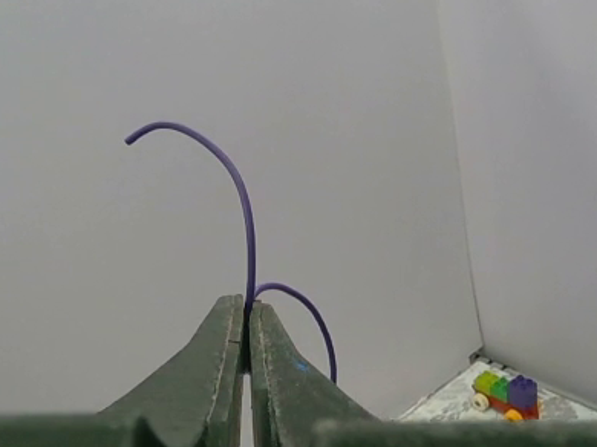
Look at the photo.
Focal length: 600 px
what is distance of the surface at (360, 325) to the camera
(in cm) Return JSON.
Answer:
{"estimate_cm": 96.4}
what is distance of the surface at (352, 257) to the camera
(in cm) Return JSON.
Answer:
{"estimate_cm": 92.9}
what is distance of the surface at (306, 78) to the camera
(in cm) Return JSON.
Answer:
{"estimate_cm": 81.9}
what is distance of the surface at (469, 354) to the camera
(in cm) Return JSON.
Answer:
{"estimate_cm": 114.7}
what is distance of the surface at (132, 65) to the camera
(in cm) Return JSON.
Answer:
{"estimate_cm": 67.6}
